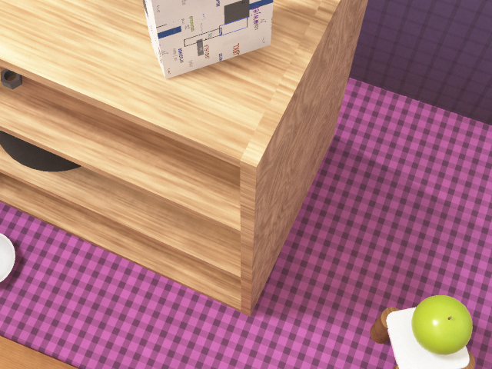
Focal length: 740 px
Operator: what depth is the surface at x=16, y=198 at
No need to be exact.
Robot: 106 centimetres
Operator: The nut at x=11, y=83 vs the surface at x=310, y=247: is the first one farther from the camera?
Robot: no
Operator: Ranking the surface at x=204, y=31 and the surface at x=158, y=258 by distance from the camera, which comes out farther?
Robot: the surface at x=158, y=258
